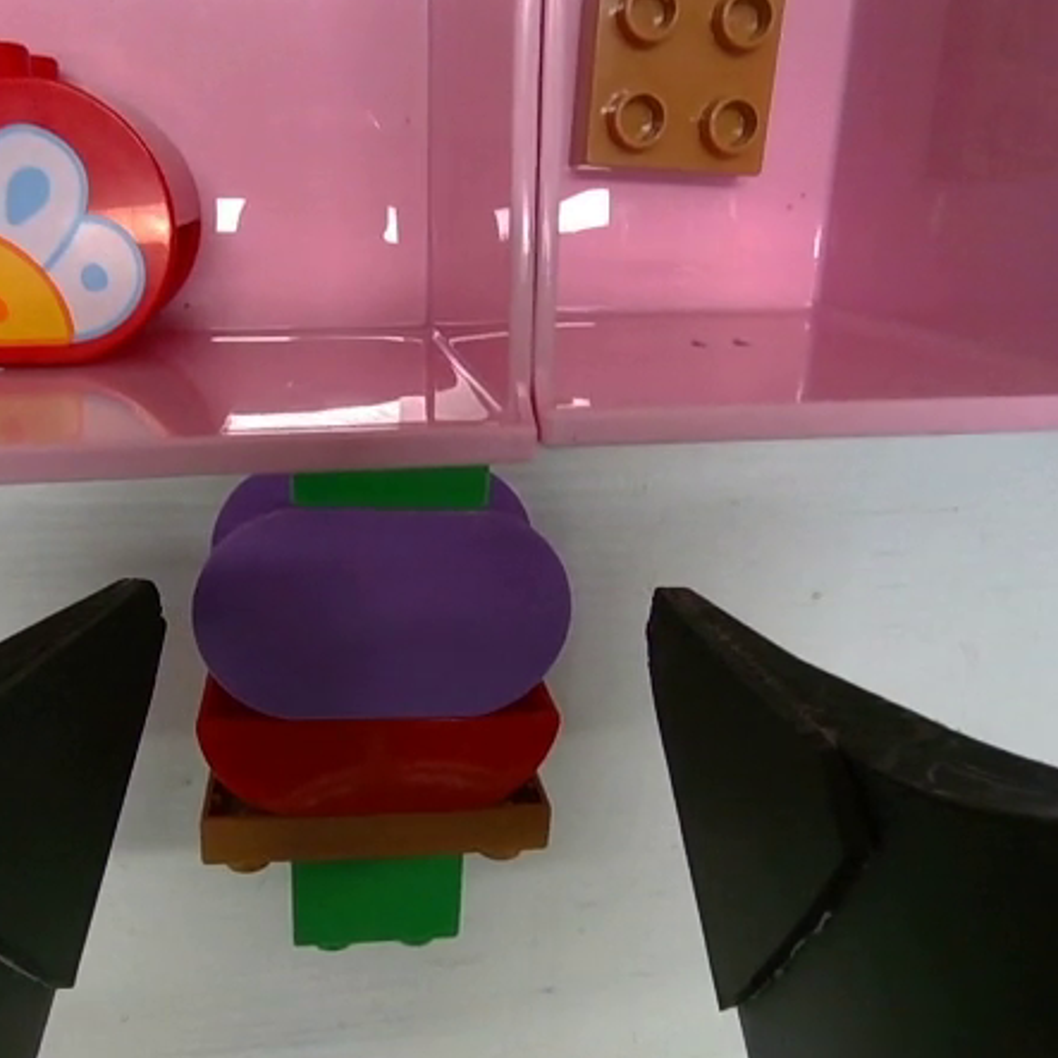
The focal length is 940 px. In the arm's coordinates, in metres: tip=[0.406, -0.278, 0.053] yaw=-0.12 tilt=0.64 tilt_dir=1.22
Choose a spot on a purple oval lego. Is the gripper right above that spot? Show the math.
Purple oval lego: pixel (337, 612)
Where the gripper would land: (395, 594)
Error right in the image ≈ -0.010 m
Error up in the image ≈ -0.003 m
Image right, in the arm's axes = (cos(yaw), sin(yaw)) = (cos(-0.12), sin(-0.12)) = (0.993, -0.120)
Image up, in the arm's axes = (-sin(yaw), cos(yaw)) = (0.120, 0.993)
Move = error right * image right + error up * image up = -0.010 * (0.993, -0.120) + (-0.003) * (0.120, 0.993) = (-0.010, -0.002) m
Goal = tip + move = (0.406, -0.278) + (-0.010, -0.002) = (0.396, -0.280) m
Length of the move = sqrt((-0.010)^2 + (-0.002)^2) = 0.010 m
Lined up (within 0.02 m)? 0.010 < 0.02, so yes
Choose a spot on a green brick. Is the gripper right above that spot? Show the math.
Green brick: pixel (385, 899)
Where the gripper would land: (395, 594)
Error right in the image ≈ -0.002 m
Error up in the image ≈ -0.063 m
Image right, in the arm's axes = (cos(yaw), sin(yaw)) = (cos(-0.12), sin(-0.12)) = (0.993, -0.120)
Image up, in the arm's axes = (-sin(yaw), cos(yaw)) = (0.120, 0.993)
Move = error right * image right + error up * image up = -0.002 * (0.993, -0.120) + (-0.063) * (0.120, 0.993) = (-0.010, -0.062) m
Goal = tip + move = (0.406, -0.278) + (-0.010, -0.062) = (0.396, -0.340) m
Length of the move = sqrt((-0.010)^2 + (-0.062)^2) = 0.063 m
Lined up (within 0.02 m)? 0.063 >= 0.02, so no
